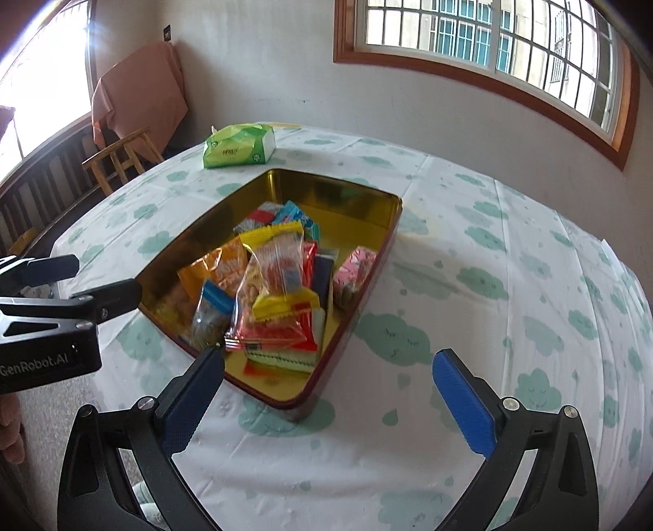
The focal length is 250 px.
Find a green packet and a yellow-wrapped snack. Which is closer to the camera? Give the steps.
Green packet: pixel (236, 144), depth ≈ 40.3 cm
Yellow-wrapped snack: pixel (275, 246), depth ≈ 15.5 cm
Compare the depths: 15.5 < 40.3
Answer: yellow-wrapped snack
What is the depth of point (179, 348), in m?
0.185
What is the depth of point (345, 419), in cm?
15.6
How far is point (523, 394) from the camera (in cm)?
15.4
